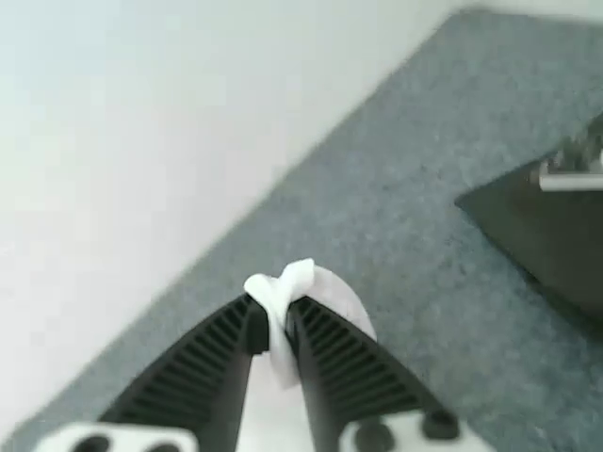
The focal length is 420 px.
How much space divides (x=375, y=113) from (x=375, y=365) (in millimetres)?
559

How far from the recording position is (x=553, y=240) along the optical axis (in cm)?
36.3

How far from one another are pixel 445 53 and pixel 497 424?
53.2 cm

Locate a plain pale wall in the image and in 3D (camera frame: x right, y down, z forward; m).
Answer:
(142,141), at (-0.170, -0.092, 0.462)

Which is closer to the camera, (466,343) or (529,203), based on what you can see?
(466,343)

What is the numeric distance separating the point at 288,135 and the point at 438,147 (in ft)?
0.647

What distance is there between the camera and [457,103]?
1.862ft

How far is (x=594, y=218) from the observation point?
360mm

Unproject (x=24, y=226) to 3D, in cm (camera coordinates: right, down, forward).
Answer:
(-27.4, -0.1, 42.5)

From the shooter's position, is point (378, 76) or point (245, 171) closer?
point (245, 171)

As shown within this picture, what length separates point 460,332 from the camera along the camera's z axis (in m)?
0.376

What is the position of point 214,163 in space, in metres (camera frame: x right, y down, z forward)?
(-0.106, -0.079, 0.527)

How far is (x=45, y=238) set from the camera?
0.442 metres

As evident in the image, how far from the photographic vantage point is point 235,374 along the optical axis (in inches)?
3.84

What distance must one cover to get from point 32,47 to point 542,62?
0.589 metres

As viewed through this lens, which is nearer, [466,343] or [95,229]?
[466,343]

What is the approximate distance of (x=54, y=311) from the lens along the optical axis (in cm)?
47.0

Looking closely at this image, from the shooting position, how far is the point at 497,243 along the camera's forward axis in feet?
1.326
